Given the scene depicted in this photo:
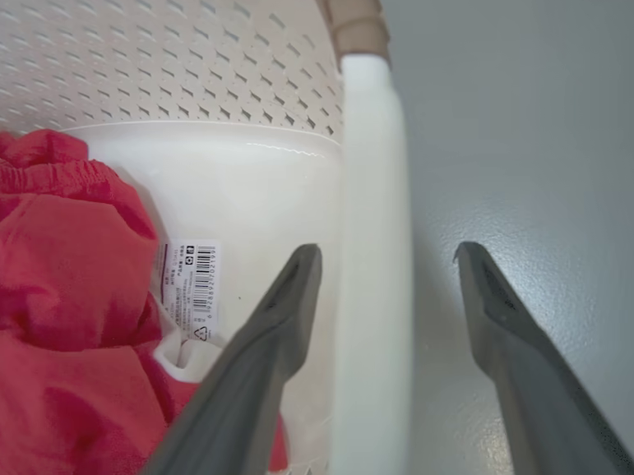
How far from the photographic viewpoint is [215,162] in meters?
0.225

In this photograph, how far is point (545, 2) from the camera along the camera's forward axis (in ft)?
0.607

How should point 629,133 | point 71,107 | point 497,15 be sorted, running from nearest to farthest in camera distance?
point 629,133 → point 497,15 → point 71,107

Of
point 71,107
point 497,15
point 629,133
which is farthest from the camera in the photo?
point 71,107

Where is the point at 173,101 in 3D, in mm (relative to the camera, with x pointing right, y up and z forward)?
(-70, 67, 207)

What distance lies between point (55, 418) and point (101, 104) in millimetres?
145

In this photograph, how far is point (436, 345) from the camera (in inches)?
7.38

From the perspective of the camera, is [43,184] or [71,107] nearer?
[43,184]

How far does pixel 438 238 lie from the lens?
0.192 metres

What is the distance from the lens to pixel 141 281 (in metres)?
0.195

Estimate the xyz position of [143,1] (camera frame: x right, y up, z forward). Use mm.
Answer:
(-59, 81, 142)

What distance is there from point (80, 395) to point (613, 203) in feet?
0.761

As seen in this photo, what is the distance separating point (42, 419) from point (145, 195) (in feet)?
0.387

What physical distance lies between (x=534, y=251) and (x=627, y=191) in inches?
2.00

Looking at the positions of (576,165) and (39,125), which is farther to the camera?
(39,125)

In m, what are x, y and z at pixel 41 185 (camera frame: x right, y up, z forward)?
(-0.118, 0.023, 0.188)

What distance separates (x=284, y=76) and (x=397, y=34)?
0.270ft

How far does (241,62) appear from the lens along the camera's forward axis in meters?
0.165

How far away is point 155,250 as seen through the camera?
0.683 feet

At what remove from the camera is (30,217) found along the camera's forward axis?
0.167 meters

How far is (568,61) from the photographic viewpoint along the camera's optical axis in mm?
180

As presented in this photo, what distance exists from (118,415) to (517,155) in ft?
0.664
